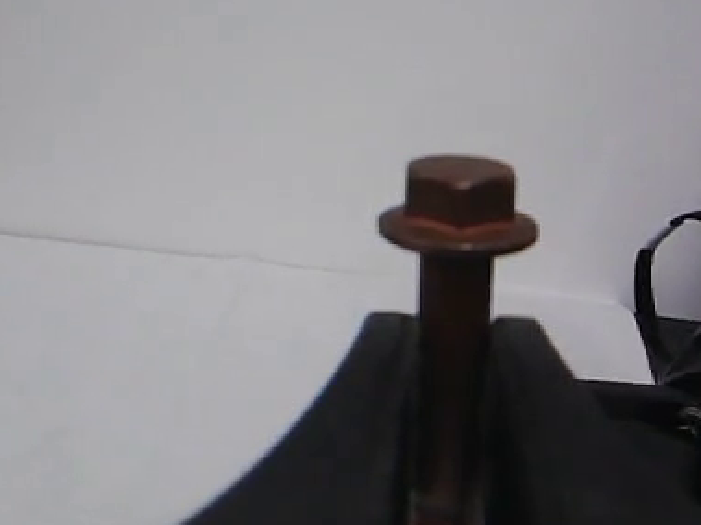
Of the two, point column 618, row 231 and the bolt seen at column 457, row 285, the one nearest the camera is the bolt seen at column 457, row 285.
The depth of point column 393, row 365 is 10.6 centimetres.
The range from the camera to point column 272, row 411 is 57.2 centimetres.
The depth at point column 694, row 85 is 63.9 centimetres.
From where the picture was taken, point column 568, row 518 is about 7.6 centimetres away.
